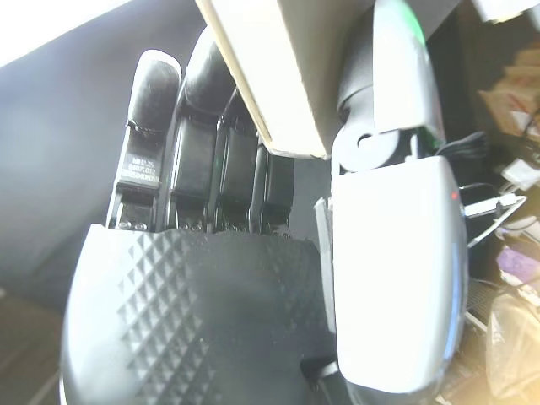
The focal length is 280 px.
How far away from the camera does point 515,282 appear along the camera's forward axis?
98.1cm
